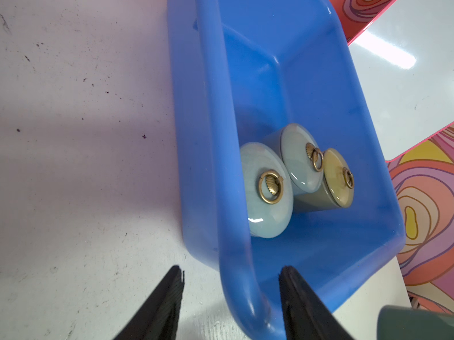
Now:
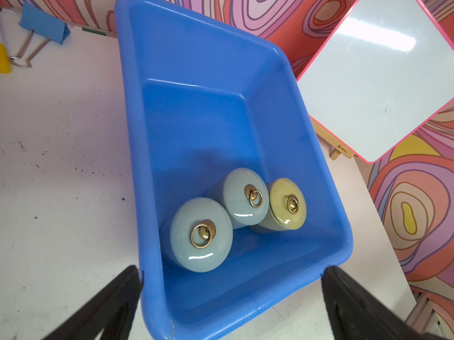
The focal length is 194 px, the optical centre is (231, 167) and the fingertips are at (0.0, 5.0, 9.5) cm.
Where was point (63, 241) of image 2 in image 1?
[57, 174]
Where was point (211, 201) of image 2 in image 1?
[272, 151]
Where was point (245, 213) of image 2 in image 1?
[301, 178]
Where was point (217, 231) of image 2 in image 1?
[284, 188]
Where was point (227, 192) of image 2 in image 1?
[285, 147]
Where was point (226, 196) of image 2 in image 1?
[284, 151]
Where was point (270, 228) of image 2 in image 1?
[314, 204]
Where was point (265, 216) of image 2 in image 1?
[319, 185]
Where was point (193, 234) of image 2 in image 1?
[261, 183]
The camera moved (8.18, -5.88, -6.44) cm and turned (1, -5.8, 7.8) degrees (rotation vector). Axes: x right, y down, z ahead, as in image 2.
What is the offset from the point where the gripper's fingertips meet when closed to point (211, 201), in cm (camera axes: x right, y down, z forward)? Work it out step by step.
Match in image 1: (272, 151)
Lens distortion: small
Corrected for the turn = (272, 151) rotated by (-1, 5.8, -7.8) degrees = (290, 147)
Parallax in x = 290 - 211 = 79 px
Pixels from centre = 290 - 231 = 59 px
Depth = (focal length * move right - pixels from centre * move ahead) / parallax = (194 * 8.18 - 59 * (-6.44)) / 79 = (1586.92 - (-379.96)) / 79 = 1966.88 / 79 = 24.9 cm
Right of the camera ~ -2.5 cm
Down from the camera ~ 4.1 cm
From the fingertips = (right, down, depth) - fingertips = (-2.5, 4.1, 24.9) - (0.0, 5.0, 9.5) = (-2.5, -0.9, 15.4) cm
Between the fingers? no
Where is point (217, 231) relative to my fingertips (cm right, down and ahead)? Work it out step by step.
Match in image 1: (284, 188)
Lens distortion: small
Corrected for the turn = (284, 188) rotated by (-1, 5.8, -7.8) degrees = (309, 183)
Parallax in x = 309 - 217 = 92 px
Pixels from centre = 309 - 231 = 78 px
Depth = (focal length * move right - pixels from centre * move ahead) / parallax = (194 * 8.18 - 78 * (-6.44)) / 92 = (1586.92 - (-502.32)) / 92 = 2089.24 / 92 = 22.7 cm
Right of the camera ~ -1.6 cm
Down from the camera ~ 7.0 cm
From the fingertips = (right, down, depth) - fingertips = (-1.6, 7.0, 22.7) - (0.0, 5.0, 9.5) = (-1.6, 2.0, 13.2) cm
Between the fingers? no
